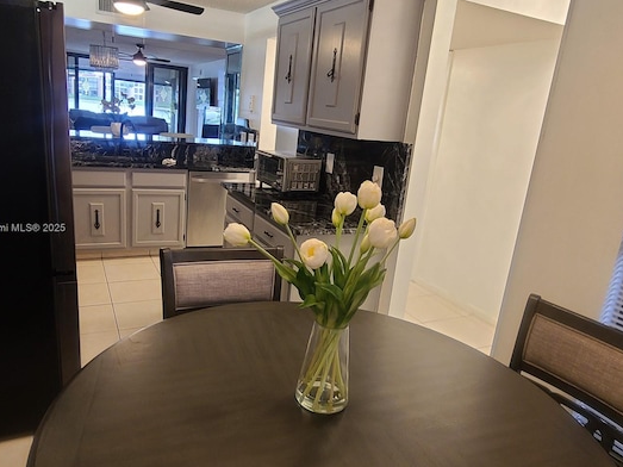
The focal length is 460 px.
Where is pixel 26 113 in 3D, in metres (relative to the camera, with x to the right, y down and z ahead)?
(-1.10, -0.46, 1.71)

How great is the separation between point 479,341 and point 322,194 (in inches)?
61.2

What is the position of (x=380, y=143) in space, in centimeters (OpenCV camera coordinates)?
(44, -57, 293)

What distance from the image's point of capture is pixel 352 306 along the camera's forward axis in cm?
102

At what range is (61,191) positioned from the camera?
184cm

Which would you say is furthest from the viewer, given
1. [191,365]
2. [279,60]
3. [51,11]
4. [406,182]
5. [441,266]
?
[441,266]

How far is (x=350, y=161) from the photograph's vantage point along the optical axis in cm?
320

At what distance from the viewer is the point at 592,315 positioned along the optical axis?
1801 mm

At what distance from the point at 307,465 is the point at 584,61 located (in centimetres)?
178

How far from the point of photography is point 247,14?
5218 millimetres

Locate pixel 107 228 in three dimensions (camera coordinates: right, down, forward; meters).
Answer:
(-1.88, -0.05, 4.14)

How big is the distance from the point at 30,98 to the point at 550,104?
208cm

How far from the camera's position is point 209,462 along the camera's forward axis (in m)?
0.88

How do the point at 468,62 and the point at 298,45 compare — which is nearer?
the point at 298,45

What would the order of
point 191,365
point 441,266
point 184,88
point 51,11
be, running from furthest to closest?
point 184,88, point 441,266, point 51,11, point 191,365

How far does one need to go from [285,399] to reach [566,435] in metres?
0.66

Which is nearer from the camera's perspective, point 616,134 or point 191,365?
point 191,365

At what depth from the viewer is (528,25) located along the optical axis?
2.93 meters

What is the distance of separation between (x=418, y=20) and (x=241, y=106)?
327 centimetres

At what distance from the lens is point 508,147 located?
348cm

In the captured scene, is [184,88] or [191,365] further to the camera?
[184,88]

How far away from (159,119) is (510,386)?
9.49 meters

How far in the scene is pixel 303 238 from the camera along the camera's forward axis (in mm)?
2608
